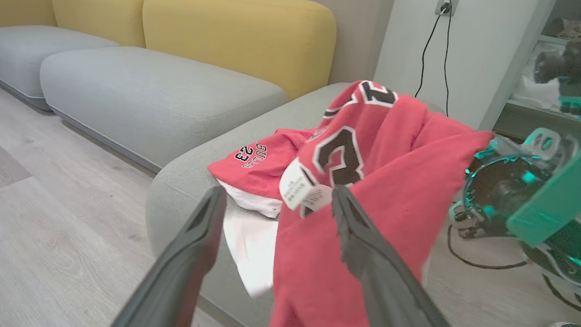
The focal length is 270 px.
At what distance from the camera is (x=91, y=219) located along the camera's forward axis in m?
0.85

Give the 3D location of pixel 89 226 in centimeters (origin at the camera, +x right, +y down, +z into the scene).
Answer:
(-64.5, 20.2, 82.7)

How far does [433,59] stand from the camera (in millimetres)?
1305

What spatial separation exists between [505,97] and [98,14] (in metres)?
2.48

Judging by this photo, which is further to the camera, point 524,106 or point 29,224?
point 524,106

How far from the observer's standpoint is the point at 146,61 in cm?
121.0

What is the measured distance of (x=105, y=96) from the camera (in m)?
1.01

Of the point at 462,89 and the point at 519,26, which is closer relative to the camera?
the point at 519,26

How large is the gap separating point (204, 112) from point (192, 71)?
1.358 ft

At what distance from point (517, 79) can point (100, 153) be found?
183.9cm

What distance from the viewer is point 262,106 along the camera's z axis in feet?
3.39

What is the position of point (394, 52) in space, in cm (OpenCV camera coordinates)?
(53.8, -57.8, 137.2)

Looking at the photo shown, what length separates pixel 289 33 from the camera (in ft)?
3.76

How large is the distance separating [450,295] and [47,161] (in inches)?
62.32

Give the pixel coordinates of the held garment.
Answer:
[374, 202]

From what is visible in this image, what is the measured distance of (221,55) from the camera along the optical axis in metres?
1.38

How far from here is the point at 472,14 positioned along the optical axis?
1.17 metres

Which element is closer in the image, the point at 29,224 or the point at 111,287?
the point at 111,287
